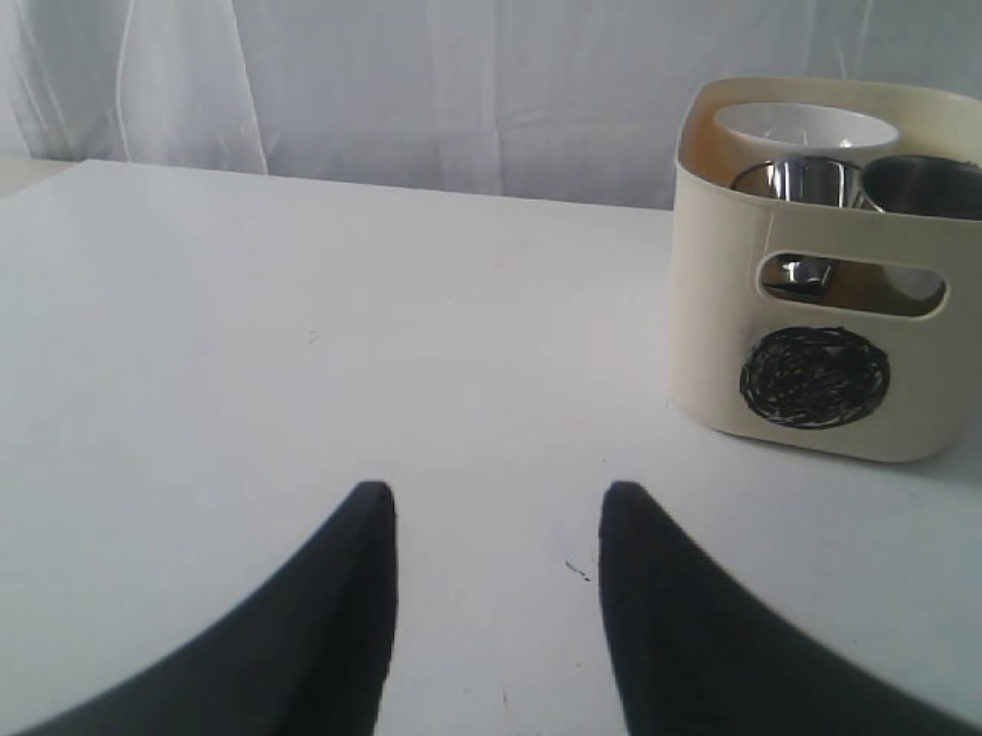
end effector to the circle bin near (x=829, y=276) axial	361 millimetres
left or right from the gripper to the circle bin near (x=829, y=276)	right
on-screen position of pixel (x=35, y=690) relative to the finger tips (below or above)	below
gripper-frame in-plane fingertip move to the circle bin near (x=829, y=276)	213 millimetres right, 62 millimetres down
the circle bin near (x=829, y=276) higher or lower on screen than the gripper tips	higher
